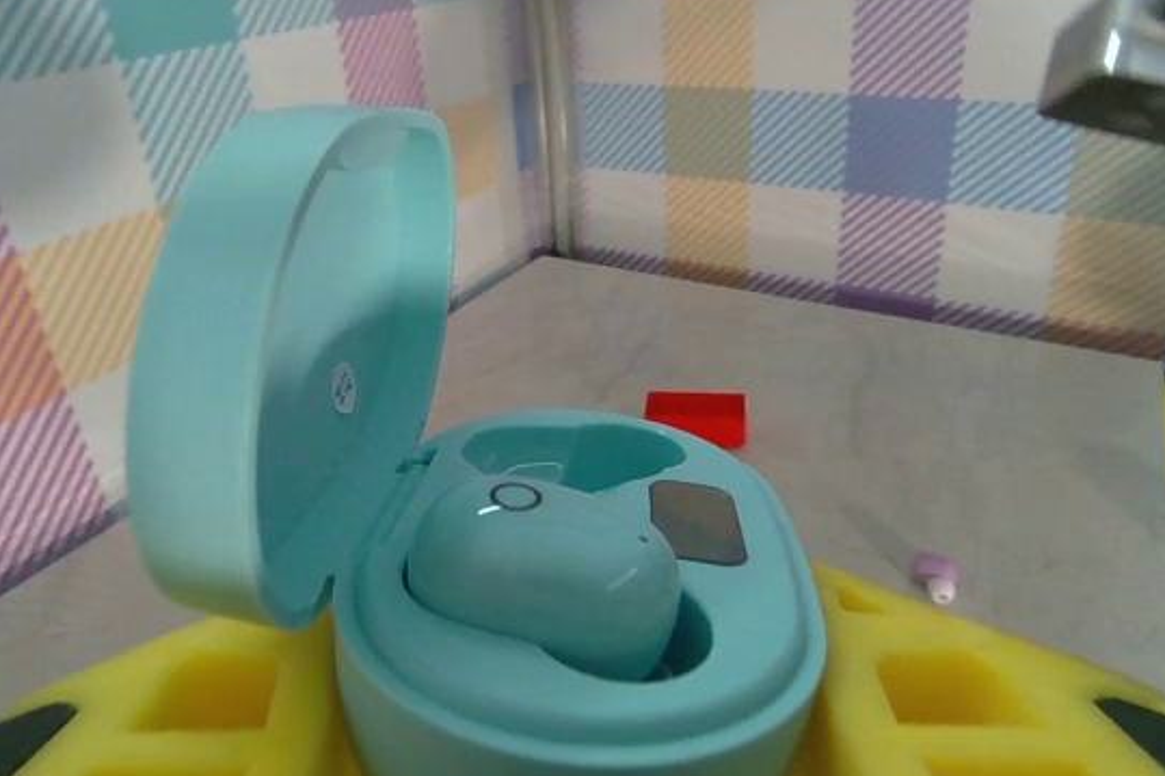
Question: Does the red block @ column 712, row 416 lie farther from the camera than the lid, or closer to it?
Answer: farther

Question: To end up at the red block @ column 712, row 416, should the lid be nudged left or right?
Answer: right

Question: depth check: moving the red block @ column 712, row 416 to the teal charging case @ column 286, row 474, does it go closer to the camera or farther from it?
Answer: closer

Question: To end up at the red block @ column 712, row 416, does the seated earbud have to move farther from the camera or closer to it?
Answer: farther

Question: Going by the picture alone, is the lid up or down from the teal charging case @ column 286, row 474? One word.
Answer: up

